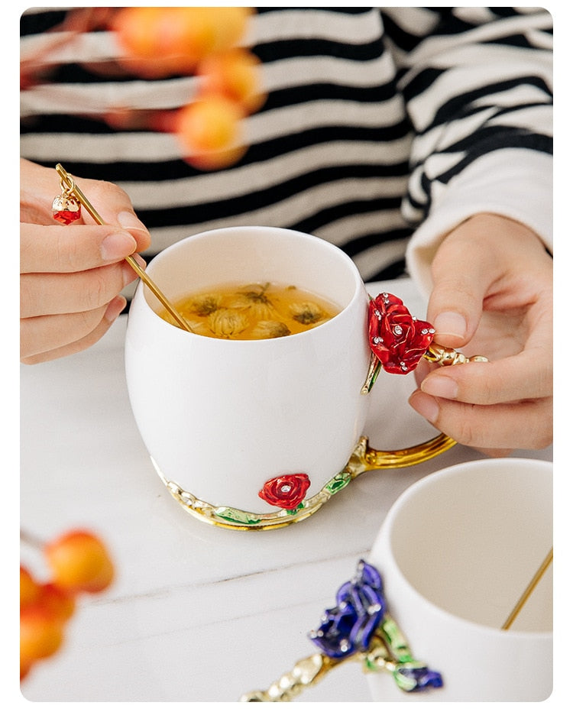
How far does the mug with floral decoration seen at (269,385) lie from the point of view of this shot? Use mm. Digits only.
376
How much is the width of the mug with floral decoration seen at (269,385)? Use mm. Digits only.
109
how wide is the orange fruit seen at (79,562), more than 36 mm? (Y/N)
N
